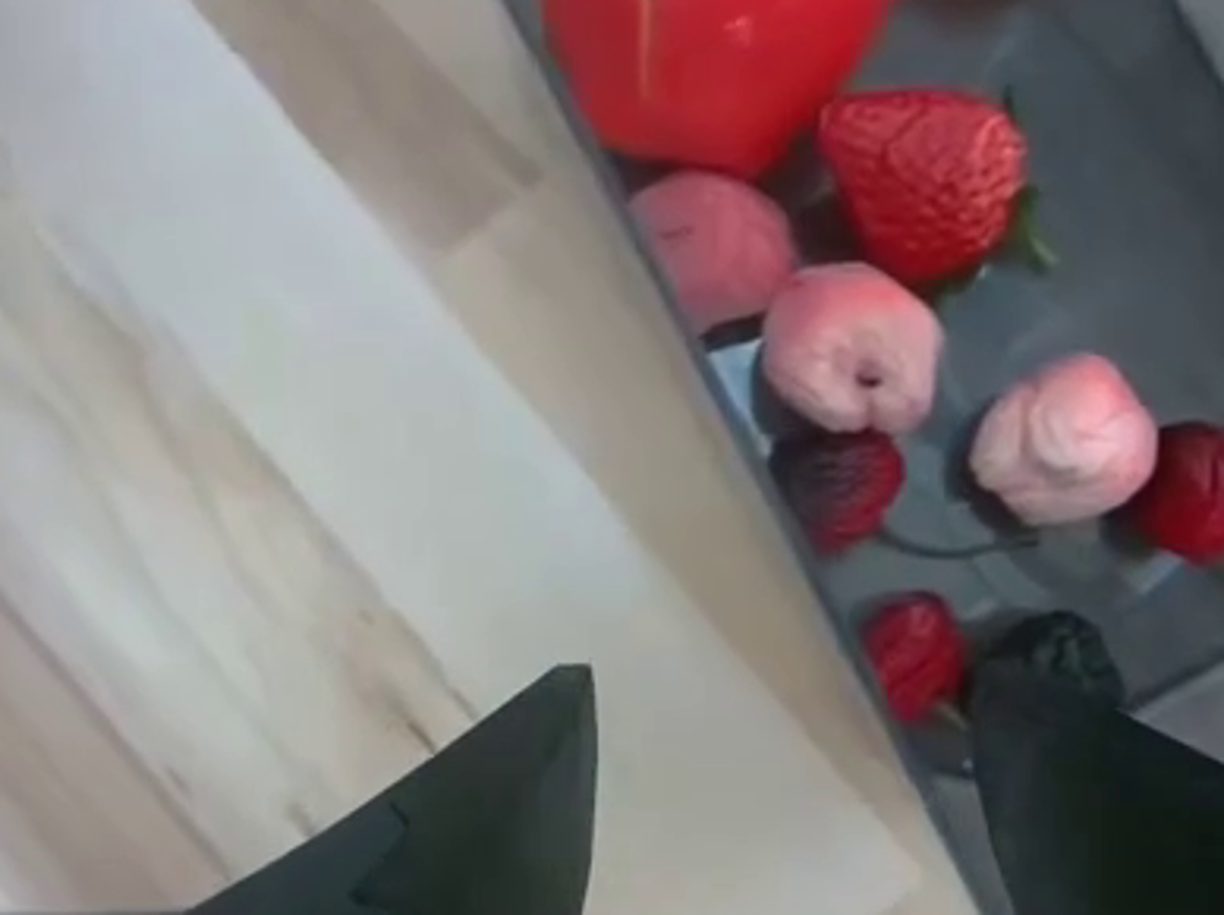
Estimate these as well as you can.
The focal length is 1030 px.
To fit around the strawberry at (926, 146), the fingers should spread 3.1 cm.
